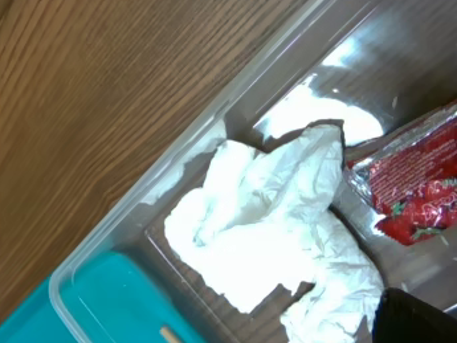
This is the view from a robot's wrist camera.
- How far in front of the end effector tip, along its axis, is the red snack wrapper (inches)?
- Around 4.7 inches to go.
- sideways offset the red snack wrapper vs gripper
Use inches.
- Best guess: 5.5 inches right.
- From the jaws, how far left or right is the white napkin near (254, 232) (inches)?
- Best guess: 2.1 inches right.
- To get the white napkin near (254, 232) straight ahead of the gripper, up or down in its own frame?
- Go down.
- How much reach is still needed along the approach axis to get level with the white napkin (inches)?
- The white napkin: 5.7 inches.
